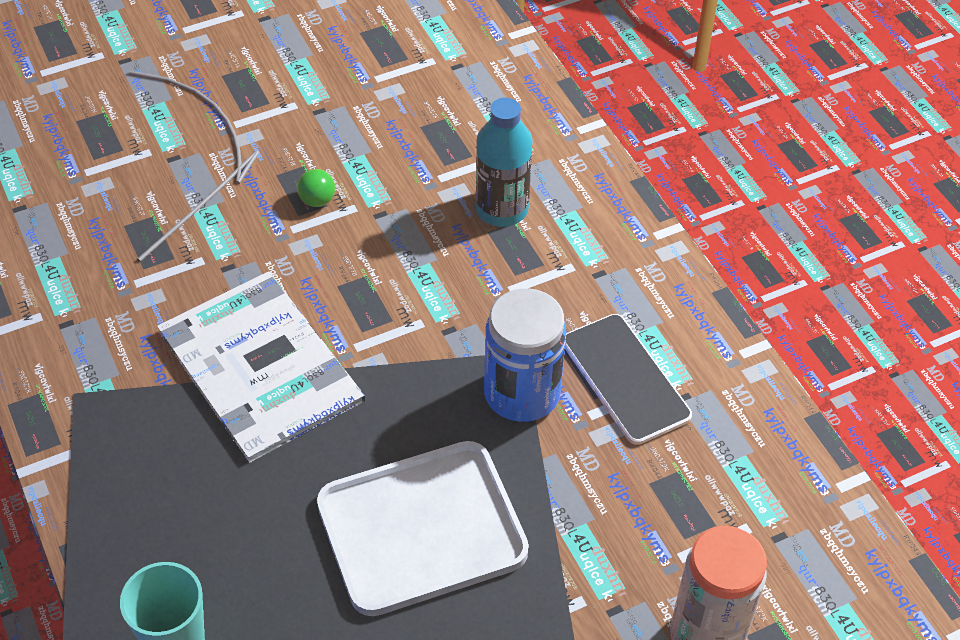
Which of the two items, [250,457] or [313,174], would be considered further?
[313,174]

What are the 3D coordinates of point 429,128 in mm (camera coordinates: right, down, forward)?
(-56, -212, 1703)

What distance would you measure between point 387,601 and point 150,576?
205 millimetres

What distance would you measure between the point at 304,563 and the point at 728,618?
380 millimetres

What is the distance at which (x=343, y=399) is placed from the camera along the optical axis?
1464 millimetres

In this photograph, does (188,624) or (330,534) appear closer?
(188,624)

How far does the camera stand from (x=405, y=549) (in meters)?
1.374

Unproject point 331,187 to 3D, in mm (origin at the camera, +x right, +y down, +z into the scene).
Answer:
(-155, -139, 1609)

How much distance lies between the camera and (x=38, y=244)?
5.228 feet

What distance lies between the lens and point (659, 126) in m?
3.010

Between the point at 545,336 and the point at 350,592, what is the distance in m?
0.283

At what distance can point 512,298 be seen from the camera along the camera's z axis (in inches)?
55.12

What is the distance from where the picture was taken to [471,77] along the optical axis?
5.753 feet

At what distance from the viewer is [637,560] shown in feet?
4.515

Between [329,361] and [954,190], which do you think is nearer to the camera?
[329,361]

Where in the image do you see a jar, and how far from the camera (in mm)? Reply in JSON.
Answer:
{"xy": [524, 355], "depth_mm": 1380}

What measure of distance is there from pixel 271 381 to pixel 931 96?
2.002 m

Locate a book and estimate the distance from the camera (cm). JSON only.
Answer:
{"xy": [260, 366], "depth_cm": 148.7}

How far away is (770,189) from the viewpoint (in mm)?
2911
